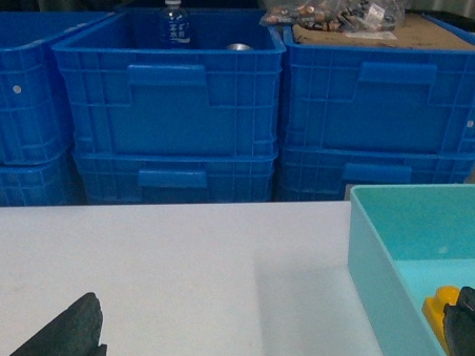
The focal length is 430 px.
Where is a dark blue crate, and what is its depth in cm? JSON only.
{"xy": [117, 181], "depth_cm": 65.5}
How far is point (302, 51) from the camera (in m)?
0.594
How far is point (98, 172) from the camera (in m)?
0.647
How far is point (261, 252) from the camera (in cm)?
51.7
